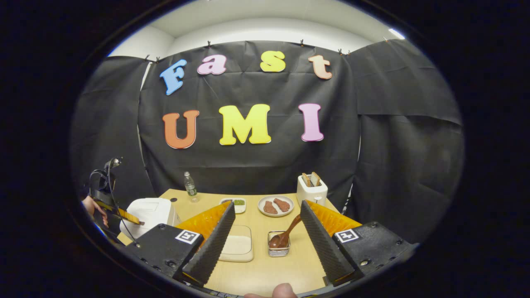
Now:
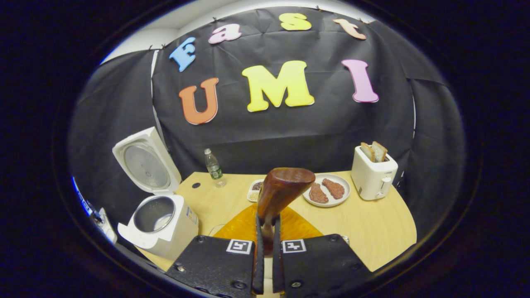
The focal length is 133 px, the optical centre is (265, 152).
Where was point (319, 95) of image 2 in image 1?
[275, 135]
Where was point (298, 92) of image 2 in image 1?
[259, 133]
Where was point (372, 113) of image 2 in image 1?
[318, 148]
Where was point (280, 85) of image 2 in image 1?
[247, 125]
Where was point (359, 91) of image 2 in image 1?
[307, 132]
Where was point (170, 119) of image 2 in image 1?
[152, 139]
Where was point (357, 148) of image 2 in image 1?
[299, 177]
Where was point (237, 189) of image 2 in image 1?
[208, 204]
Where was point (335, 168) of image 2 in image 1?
[284, 191]
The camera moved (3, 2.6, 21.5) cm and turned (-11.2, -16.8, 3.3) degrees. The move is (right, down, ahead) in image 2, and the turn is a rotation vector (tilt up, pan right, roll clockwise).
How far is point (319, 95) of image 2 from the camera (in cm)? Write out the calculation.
Same point in image 1: (275, 135)
Lens distortion: too large to triangulate
Depth ≈ 59.0 cm
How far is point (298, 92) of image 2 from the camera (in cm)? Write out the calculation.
Same point in image 1: (259, 133)
Lens distortion: too large to triangulate
Depth ≈ 61.4 cm
